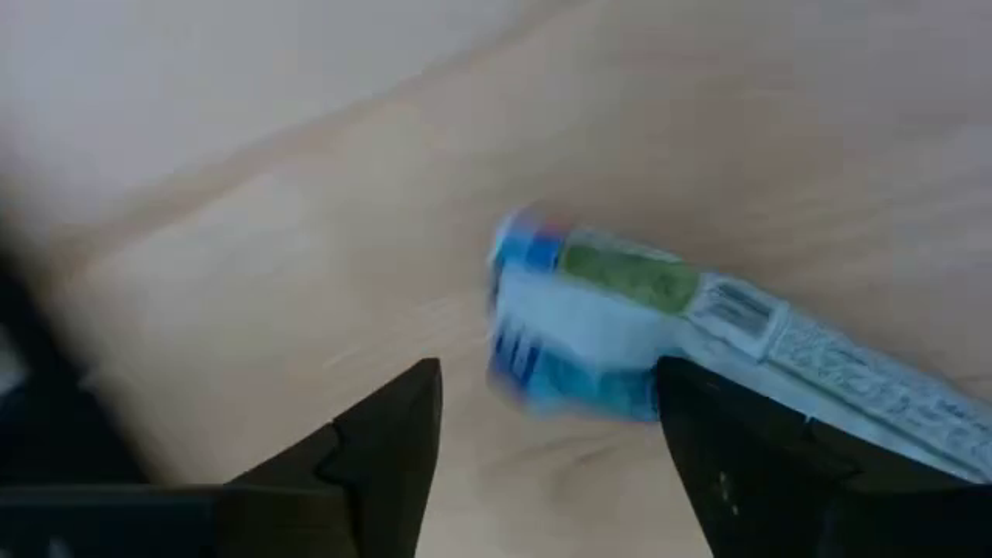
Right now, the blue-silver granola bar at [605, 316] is 0.018 meters from the gripper tips.
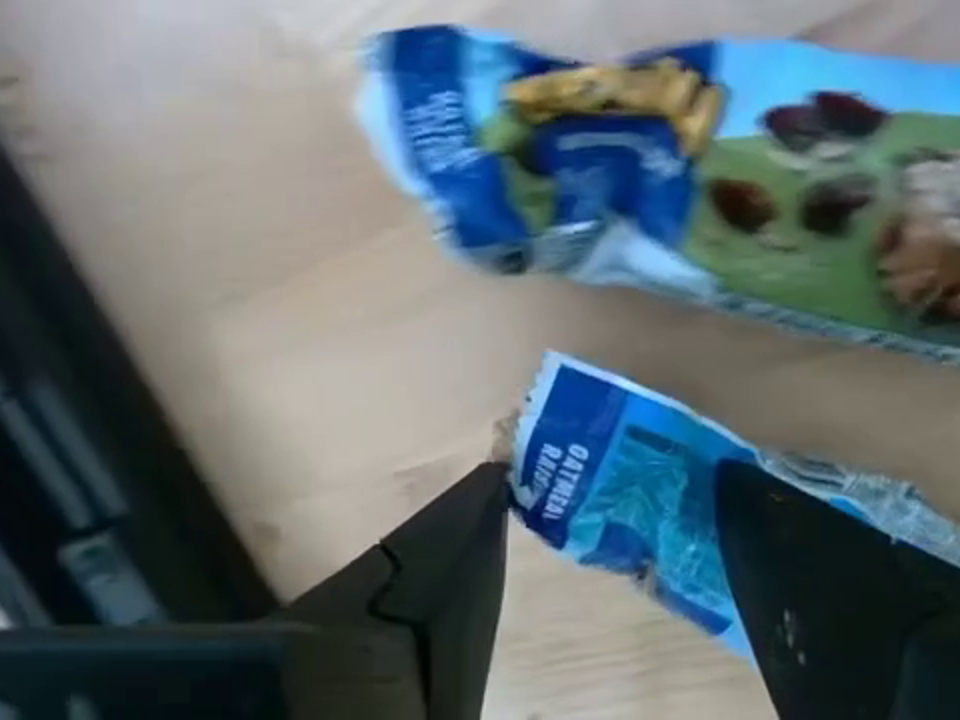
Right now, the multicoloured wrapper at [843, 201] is 0.056 meters from the gripper tips.
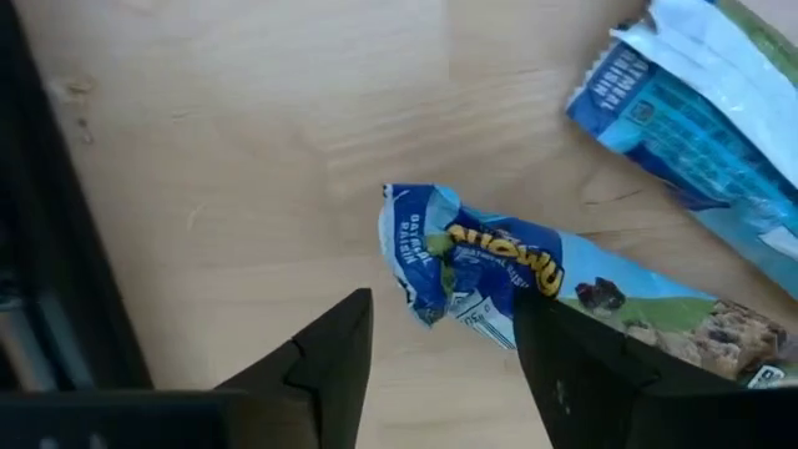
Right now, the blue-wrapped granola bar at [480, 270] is 0.016 meters from the gripper tips.
